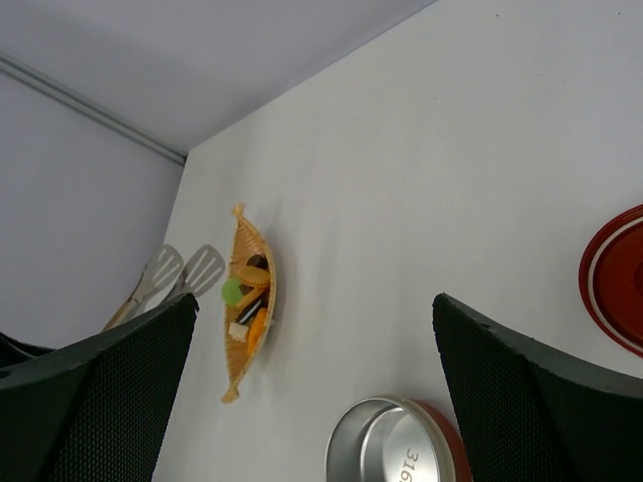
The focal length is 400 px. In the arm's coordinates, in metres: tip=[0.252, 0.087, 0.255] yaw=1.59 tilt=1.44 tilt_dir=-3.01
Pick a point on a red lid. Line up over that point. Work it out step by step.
Red lid: pixel (610, 275)
Spot straight below the gripper: (523, 385)
Error right in the image: about 0.081 m
Error up in the image: about 0.065 m
Image right, in the arm's axes = (cos(yaw), sin(yaw)) = (cos(1.59), sin(1.59)) = (-0.019, 1.000)
Image up, in the arm's axes = (-sin(yaw), cos(yaw)) = (-1.000, -0.019)
Move = error right * image right + error up * image up = 0.081 * (-0.019, 1.000) + 0.065 * (-1.000, -0.019) = (-0.067, 0.080) m
Goal = tip + move = (0.252, 0.087) + (-0.067, 0.080) = (0.185, 0.167) m
Length of the move = sqrt((-0.067)^2 + 0.080^2) = 0.104 m
Lined up before the move (within 0.02 m)? 0.104 >= 0.02, so no
